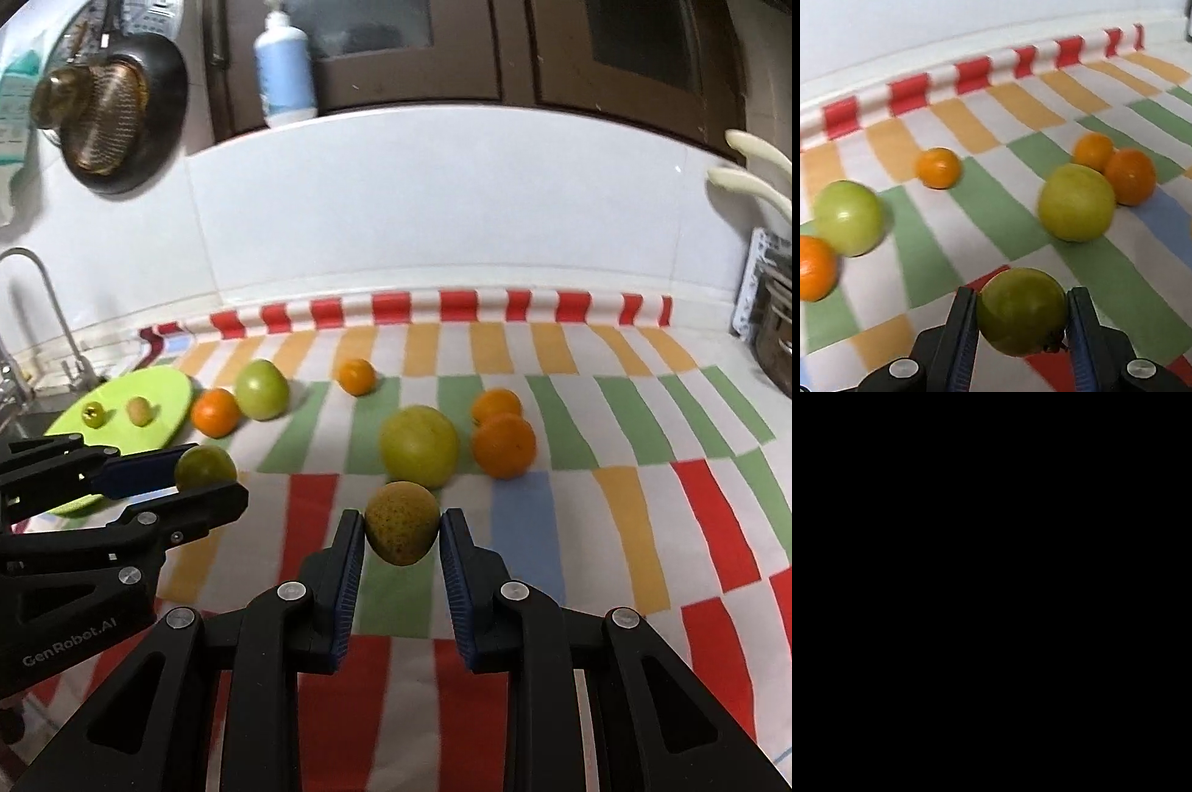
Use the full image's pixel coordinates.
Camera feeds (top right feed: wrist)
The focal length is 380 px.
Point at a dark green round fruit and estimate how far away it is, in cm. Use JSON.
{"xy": [1022, 317], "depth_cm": 10.7}
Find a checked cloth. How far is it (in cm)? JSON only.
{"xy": [965, 215], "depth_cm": 27.0}
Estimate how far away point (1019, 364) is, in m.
0.187
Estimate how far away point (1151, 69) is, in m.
0.462
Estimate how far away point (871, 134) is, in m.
0.352
